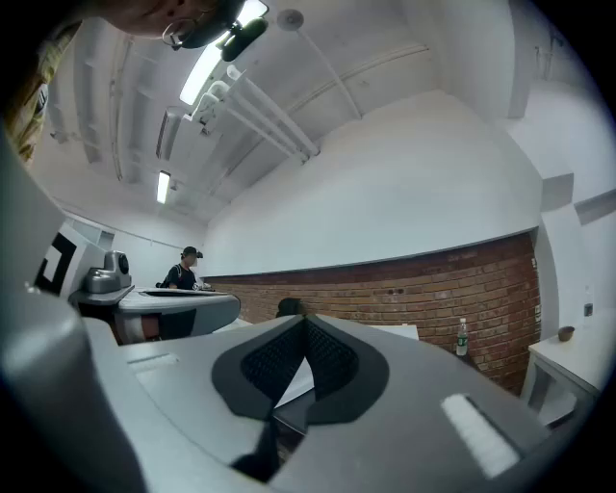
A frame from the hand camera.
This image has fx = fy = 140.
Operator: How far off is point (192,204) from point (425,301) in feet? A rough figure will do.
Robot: They're about 16 ft apart.
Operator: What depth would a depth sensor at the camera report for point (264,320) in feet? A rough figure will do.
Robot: Estimated at 6 ft.
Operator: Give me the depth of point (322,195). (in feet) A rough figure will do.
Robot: About 5 ft from the camera.
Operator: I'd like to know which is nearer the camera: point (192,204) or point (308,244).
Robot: Point (308,244) is nearer.
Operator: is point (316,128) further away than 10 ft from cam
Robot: no
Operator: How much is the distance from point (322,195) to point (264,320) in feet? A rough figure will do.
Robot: Around 5 ft.
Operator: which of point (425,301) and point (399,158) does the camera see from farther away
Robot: I think point (399,158).
